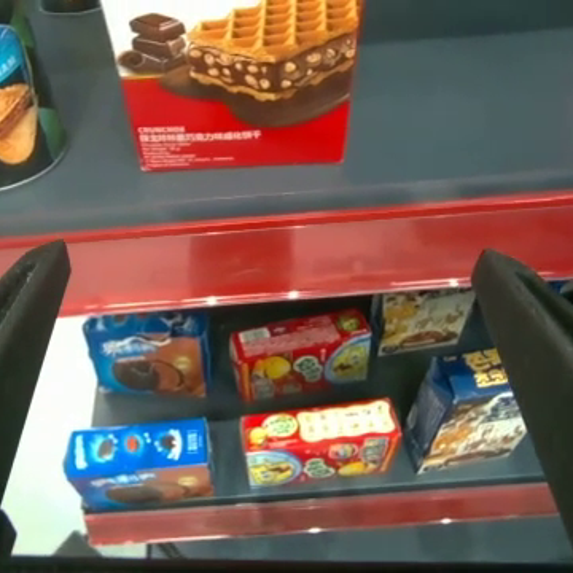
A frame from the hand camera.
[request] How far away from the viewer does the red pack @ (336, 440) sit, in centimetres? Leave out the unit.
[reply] 47.6
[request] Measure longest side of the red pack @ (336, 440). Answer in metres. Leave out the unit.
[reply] 0.143
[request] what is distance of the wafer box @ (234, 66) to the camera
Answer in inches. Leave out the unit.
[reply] 8.1
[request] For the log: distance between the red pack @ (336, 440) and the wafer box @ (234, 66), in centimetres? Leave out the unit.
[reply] 36.4
